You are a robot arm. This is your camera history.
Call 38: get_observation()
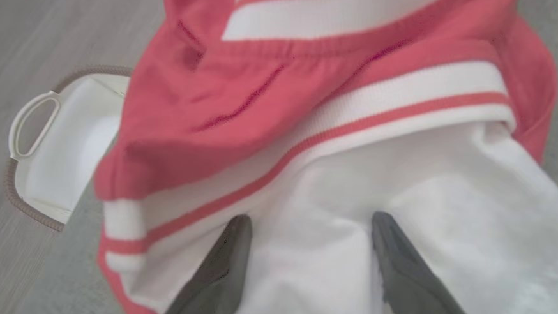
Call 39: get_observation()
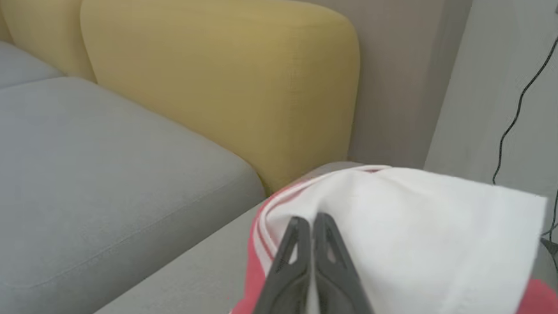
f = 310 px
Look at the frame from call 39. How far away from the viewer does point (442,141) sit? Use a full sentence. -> From the lens, point (442,141) is about 91.9 cm away.
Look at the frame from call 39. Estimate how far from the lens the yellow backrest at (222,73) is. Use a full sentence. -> Looking through the camera, the yellow backrest at (222,73) is about 87.0 cm away.
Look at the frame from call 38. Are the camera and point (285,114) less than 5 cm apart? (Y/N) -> N
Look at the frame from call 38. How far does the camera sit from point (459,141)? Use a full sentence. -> The depth at point (459,141) is 8.1 cm.
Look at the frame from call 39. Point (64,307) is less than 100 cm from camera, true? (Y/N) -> Y
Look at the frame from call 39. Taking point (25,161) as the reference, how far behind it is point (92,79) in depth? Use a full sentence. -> Point (92,79) is more remote from the camera than point (25,161) by 80.8 cm.
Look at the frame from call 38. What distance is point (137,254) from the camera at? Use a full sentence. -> The camera sees point (137,254) at a depth of 8.2 cm.
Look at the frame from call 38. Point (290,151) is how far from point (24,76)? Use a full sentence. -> The distance from point (24,76) to point (290,151) is 101.1 cm.
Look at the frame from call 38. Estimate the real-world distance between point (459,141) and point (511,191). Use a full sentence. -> Between point (459,141) and point (511,191), the distance is 1.9 cm.
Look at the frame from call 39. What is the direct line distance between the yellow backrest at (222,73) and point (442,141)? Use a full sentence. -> The yellow backrest at (222,73) and point (442,141) are 66.6 cm apart.
